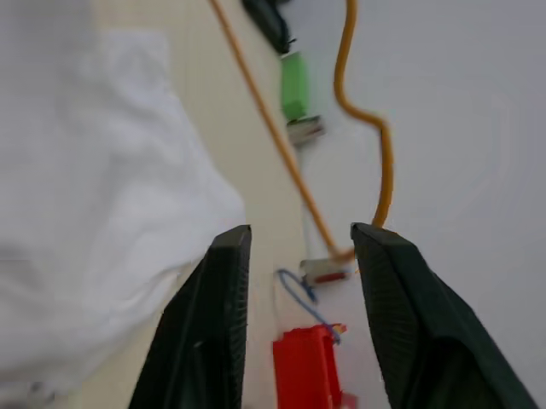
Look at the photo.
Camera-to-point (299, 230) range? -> 0.682 m.
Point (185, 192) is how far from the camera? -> 0.360 m.
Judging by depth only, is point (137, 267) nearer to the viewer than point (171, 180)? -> Yes.
